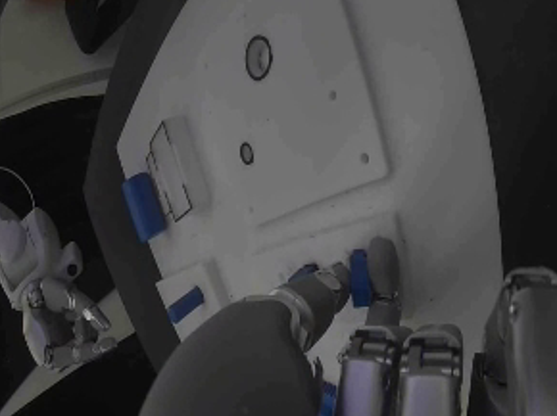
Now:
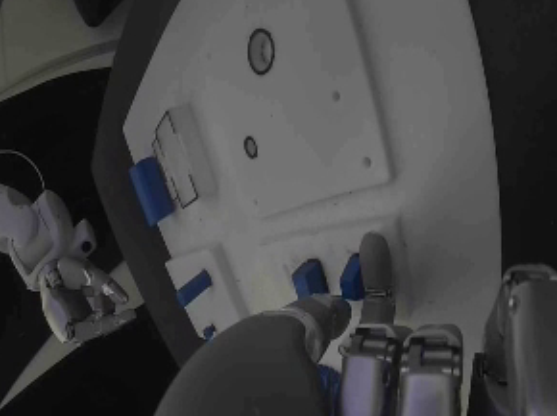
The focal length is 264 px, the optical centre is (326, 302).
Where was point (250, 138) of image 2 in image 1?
[246, 145]
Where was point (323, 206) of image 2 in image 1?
[320, 209]
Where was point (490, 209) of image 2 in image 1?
[487, 200]
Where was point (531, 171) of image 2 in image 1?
[524, 160]
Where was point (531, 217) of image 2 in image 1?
[527, 205]
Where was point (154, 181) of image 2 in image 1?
[147, 196]
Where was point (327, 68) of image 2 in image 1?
[324, 70]
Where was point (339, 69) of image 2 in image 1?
[336, 71]
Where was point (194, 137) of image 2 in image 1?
[189, 148]
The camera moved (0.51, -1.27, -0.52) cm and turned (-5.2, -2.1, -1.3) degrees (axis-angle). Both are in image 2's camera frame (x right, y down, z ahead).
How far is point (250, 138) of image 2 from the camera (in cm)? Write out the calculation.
Same point in image 1: (246, 145)
Lens distortion: too large to triangulate
Estimated depth ≈ 16.2 cm
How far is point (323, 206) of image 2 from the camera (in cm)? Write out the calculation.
Same point in image 1: (320, 209)
Lens distortion: too large to triangulate
Estimated depth ≈ 16.5 cm
